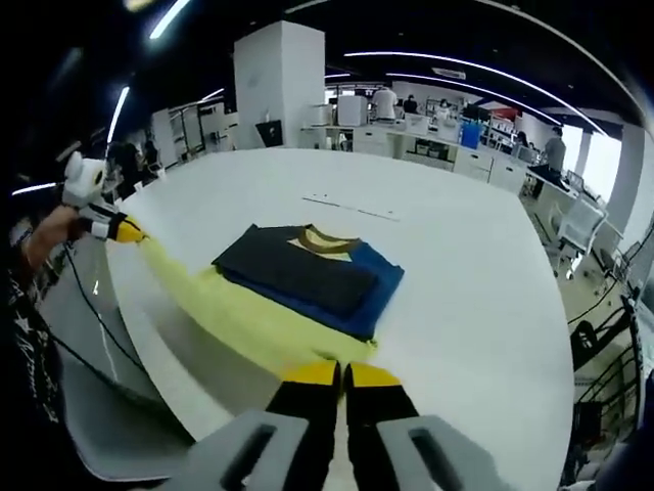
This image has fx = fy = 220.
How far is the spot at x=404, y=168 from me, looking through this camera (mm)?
That's 859 mm.
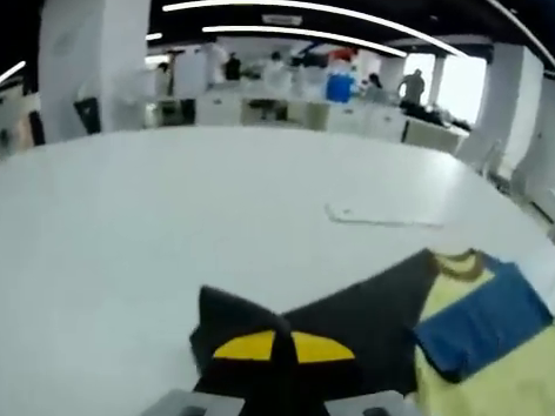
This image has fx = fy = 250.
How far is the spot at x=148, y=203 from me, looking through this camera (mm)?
That's 394 mm.
